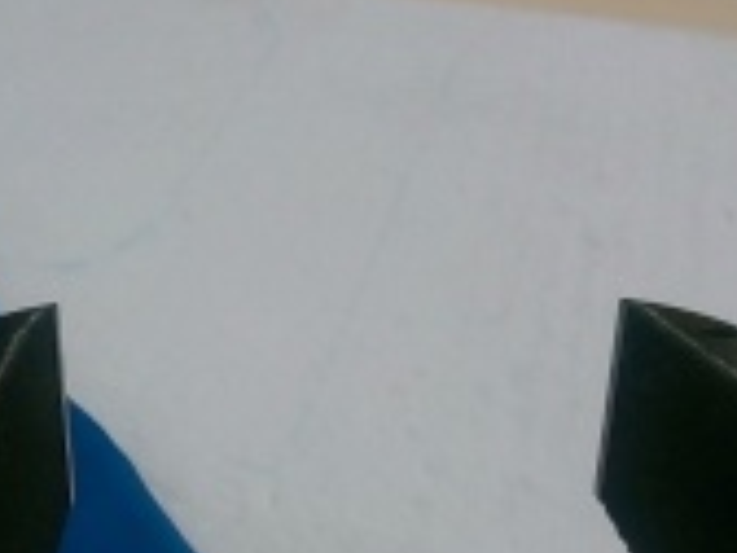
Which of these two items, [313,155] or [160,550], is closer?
[160,550]

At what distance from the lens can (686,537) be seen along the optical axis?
0.303ft

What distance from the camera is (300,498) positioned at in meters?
0.228

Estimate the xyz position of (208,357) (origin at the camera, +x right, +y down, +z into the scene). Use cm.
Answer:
(-4.5, 2.3, 26.2)

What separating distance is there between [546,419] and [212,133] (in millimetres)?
164

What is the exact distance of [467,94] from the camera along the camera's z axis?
0.363 m

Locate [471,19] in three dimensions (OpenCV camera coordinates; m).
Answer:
(0.039, -0.102, 0.405)

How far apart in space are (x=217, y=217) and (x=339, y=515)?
121 millimetres

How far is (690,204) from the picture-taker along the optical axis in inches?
12.44

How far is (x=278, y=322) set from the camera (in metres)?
0.273

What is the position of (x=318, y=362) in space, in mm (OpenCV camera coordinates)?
(-14, 24, 262)

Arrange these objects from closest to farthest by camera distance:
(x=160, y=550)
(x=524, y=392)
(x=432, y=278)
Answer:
(x=160, y=550), (x=524, y=392), (x=432, y=278)

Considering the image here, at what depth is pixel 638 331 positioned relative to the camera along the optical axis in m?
0.103

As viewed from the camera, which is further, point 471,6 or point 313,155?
point 471,6

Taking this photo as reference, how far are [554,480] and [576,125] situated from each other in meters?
0.154

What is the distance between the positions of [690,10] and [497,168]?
0.139 meters

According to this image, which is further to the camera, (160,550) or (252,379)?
(252,379)

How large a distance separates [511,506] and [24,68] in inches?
10.55

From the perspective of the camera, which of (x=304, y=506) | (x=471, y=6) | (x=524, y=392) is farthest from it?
(x=471, y=6)

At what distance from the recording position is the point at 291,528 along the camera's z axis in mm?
222

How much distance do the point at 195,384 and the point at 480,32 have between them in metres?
0.209

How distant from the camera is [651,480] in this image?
0.099 metres

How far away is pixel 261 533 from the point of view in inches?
8.66
